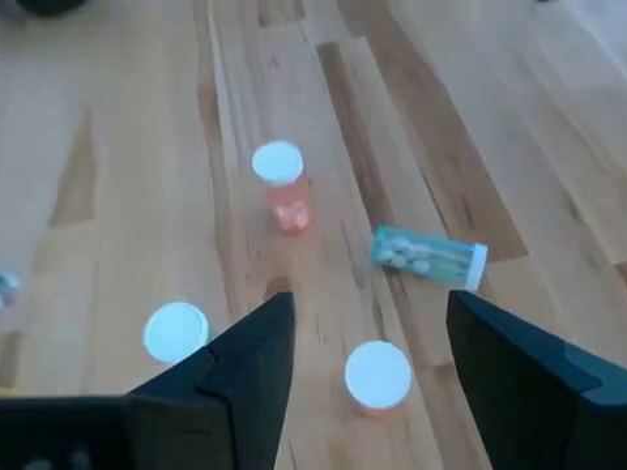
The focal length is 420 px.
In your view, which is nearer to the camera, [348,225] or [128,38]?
[348,225]

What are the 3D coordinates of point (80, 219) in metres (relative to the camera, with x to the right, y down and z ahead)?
(-0.160, -0.010, 0.299)

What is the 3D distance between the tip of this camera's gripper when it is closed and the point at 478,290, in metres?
0.156

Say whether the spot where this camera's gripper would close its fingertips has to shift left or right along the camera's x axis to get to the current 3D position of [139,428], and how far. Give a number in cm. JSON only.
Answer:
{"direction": "left", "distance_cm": 3.2}

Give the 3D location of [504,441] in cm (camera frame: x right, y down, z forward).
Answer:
(3.6, 3.9, 7.6)

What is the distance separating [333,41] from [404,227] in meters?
0.193

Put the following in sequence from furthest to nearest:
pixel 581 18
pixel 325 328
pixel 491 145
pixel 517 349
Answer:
pixel 581 18 → pixel 491 145 → pixel 325 328 → pixel 517 349

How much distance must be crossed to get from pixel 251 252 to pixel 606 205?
0.229 m

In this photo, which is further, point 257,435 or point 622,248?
point 622,248

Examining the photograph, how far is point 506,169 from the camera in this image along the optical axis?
0.280 m

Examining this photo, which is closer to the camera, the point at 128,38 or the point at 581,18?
the point at 581,18

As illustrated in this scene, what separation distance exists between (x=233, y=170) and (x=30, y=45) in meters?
0.265

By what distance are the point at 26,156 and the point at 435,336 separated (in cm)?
32.7

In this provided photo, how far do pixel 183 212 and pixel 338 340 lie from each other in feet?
0.453

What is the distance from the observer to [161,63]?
37.3 cm

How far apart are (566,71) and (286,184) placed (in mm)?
252

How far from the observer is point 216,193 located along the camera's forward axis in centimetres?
29.6

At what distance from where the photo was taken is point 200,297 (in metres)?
0.259

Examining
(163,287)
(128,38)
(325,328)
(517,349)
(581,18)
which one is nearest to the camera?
(517,349)

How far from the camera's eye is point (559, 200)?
0.264m

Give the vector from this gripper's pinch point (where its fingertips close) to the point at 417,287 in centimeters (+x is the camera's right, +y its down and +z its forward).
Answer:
(4.4, 1.2, 13.8)

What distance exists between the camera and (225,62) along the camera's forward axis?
0.364m

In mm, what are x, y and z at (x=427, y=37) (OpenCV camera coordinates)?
(97, -168, 353)

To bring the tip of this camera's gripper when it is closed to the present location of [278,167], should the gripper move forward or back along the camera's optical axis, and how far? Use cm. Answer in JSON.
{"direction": "forward", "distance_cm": 11.6}

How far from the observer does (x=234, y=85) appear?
34.9cm

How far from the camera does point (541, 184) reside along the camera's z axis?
10.65 inches

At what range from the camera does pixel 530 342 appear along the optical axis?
0.073 metres
